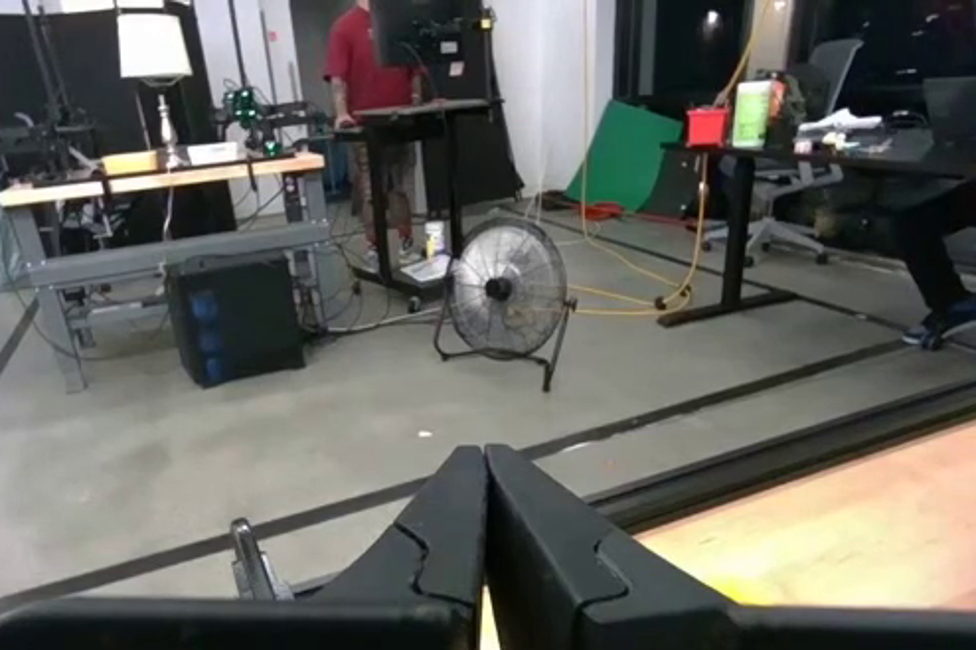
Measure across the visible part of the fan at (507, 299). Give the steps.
Actual size ≈ 50.6 cm
Endpoints: (491, 355), (531, 223)
Apparent size = √((531 - 491)² + (355 - 223)²) = 138 px
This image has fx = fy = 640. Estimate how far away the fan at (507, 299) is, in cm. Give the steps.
Distance from the camera = focal length × actual size / apparent size = 640 × 50.6 / 138 = 234.7 cm
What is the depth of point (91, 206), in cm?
287.8
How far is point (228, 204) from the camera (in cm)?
278.8
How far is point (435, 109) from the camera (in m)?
2.936
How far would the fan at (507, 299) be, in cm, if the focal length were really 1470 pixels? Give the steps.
Distance from the camera = focal length × actual size / apparent size = 1470 × 50.6 / 138 = 539.0 cm
